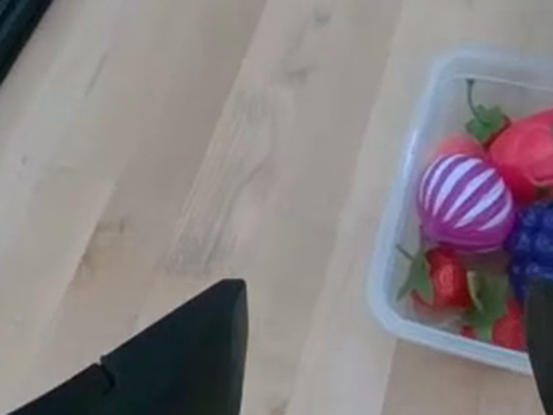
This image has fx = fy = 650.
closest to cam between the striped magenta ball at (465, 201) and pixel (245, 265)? The striped magenta ball at (465, 201)
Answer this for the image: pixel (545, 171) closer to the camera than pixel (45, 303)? Yes
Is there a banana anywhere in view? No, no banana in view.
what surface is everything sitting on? A light wood surface with visible grain.
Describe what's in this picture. A clear plastic container holding fake-looking red fruit, a purple-and-white striped ball and a bumpy blue item sits at the right, with dark gripper fingers at the bottom of the view.
